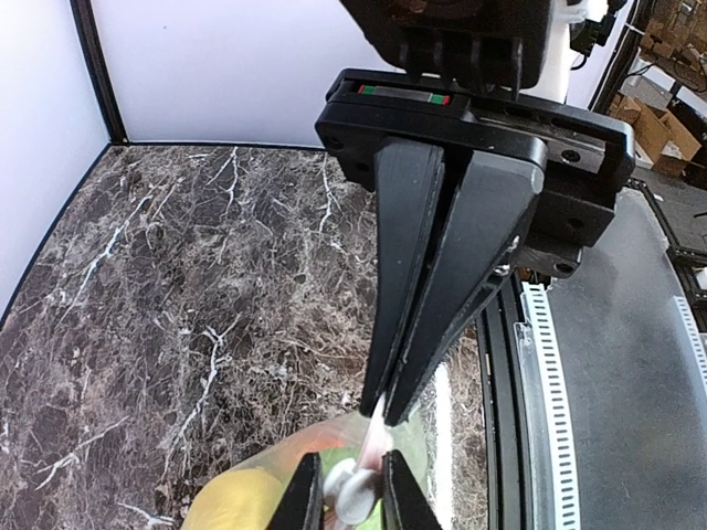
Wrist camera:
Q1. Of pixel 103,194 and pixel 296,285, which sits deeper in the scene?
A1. pixel 103,194

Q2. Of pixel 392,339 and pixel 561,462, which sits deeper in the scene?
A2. pixel 561,462

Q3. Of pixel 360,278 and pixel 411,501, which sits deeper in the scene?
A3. pixel 360,278

